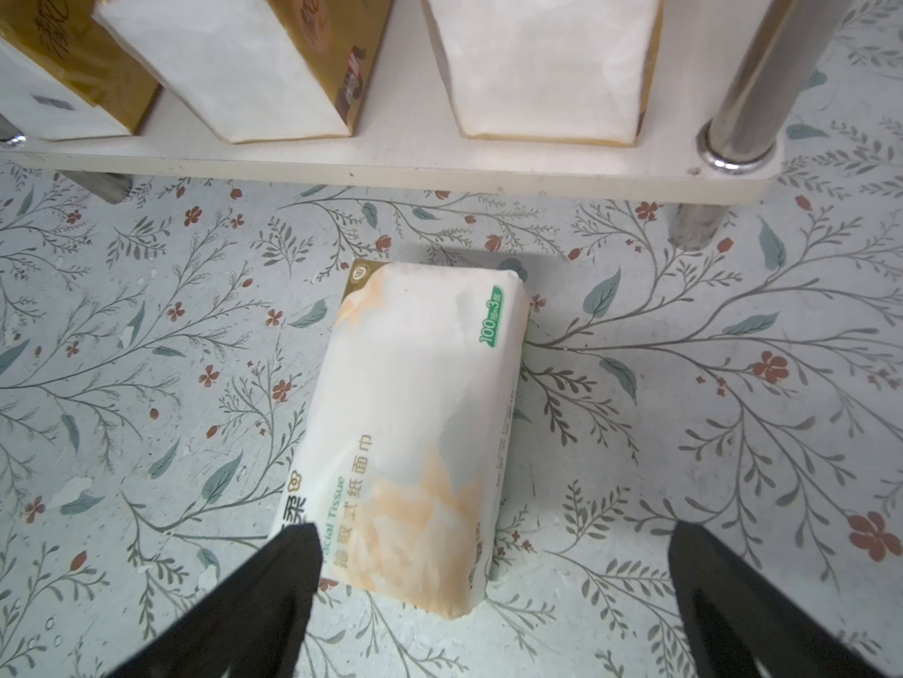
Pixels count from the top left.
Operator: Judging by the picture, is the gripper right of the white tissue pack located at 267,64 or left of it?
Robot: right
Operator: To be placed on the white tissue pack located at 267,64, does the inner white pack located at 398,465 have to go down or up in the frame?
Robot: up
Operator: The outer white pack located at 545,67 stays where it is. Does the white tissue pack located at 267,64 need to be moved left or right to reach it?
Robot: right
